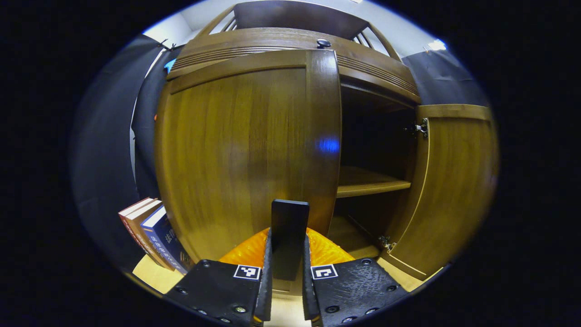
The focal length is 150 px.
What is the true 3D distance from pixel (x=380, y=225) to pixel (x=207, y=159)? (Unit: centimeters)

My estimate is 50.1 cm.

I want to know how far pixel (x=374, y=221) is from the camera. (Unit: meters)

I'd say 0.401 m.

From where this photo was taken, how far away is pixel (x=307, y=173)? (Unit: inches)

It's roughly 5.5 in from the lens.

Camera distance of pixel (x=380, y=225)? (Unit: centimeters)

It's about 36.3 cm away.

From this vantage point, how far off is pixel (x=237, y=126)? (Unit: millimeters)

I'd say 138 mm.

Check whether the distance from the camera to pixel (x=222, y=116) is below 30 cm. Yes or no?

yes

